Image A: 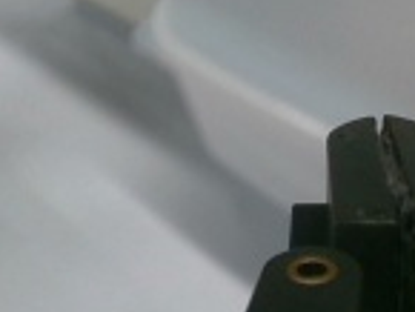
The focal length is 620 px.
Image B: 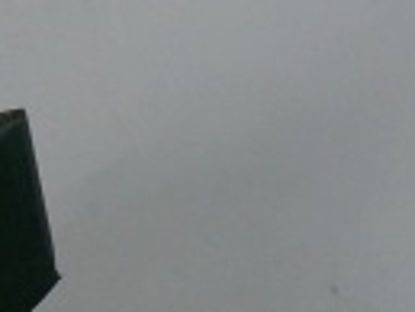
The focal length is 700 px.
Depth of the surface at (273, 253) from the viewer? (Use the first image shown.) 23.0 cm
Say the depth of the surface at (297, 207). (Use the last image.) 16.0 cm
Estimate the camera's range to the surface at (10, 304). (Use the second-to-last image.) 24.8 cm
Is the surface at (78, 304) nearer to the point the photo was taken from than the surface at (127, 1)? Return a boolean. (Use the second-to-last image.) True
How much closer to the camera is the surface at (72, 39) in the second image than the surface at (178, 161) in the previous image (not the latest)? 6.7 cm
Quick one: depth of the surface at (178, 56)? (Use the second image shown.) 19.6 cm
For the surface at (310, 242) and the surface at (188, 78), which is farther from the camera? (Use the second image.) The surface at (188, 78)
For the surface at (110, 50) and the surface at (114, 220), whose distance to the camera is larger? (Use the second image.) The surface at (110, 50)
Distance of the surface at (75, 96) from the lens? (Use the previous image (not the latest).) 31.9 cm
